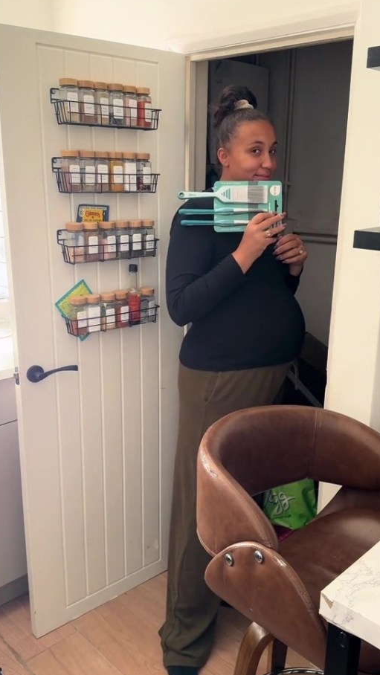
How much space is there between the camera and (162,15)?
1944 millimetres

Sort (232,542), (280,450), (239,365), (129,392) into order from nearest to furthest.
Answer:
(232,542)
(280,450)
(239,365)
(129,392)

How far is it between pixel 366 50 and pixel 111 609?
1.93 metres

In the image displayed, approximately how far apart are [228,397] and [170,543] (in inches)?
21.8

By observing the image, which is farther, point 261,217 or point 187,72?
point 187,72

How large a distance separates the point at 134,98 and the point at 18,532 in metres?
1.50

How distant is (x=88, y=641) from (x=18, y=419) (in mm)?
789

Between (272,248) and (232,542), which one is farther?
(272,248)

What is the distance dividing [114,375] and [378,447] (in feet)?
3.11

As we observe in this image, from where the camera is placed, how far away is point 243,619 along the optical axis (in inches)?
81.3

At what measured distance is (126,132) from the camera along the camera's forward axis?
71.3 inches

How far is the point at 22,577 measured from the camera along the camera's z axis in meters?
2.11

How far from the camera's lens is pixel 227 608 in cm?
212

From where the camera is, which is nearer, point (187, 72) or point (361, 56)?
point (361, 56)

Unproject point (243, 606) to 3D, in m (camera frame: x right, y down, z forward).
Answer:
(0.10, 0.48, 1.04)

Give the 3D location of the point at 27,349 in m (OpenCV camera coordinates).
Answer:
(-0.48, 0.03, 1.74)

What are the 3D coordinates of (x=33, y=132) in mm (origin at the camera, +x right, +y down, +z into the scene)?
(-435, -570, 1627)

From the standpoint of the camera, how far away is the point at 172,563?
1.88 m

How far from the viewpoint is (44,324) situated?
1.76 metres

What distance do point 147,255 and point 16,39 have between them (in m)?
0.71

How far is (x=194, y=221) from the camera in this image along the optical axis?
5.34 ft

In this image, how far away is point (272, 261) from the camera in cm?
173

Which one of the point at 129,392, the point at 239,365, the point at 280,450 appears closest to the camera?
the point at 280,450
